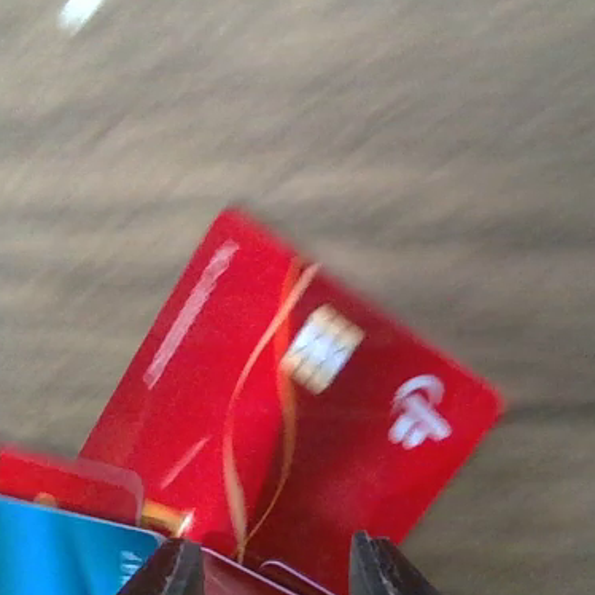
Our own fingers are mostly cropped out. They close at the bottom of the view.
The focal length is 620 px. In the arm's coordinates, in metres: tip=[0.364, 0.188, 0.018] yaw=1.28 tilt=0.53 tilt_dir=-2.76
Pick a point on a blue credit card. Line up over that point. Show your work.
Blue credit card: at (26, 573)
Where the gripper would land: (287, 562)
Error right in the image ~ -0.053 m
Error up in the image ~ -0.010 m
Image right, in the arm's axes = (cos(yaw), sin(yaw)) = (cos(1.28), sin(1.28)) = (0.287, 0.958)
Image up, in the arm's axes = (-sin(yaw), cos(yaw)) = (-0.958, 0.287)
Move = error right * image right + error up * image up = -0.053 * (0.287, 0.958) + (-0.010) * (-0.958, 0.287) = (-0.006, -0.054) m
Target = tip + move = (0.364, 0.188) + (-0.006, -0.054) = (0.358, 0.134) m
Distance to move = sqrt((-0.006)**2 + (-0.054)**2) = 0.054 m
Lined up before moving (within 0.02 m)? 0.054 >= 0.02, so no
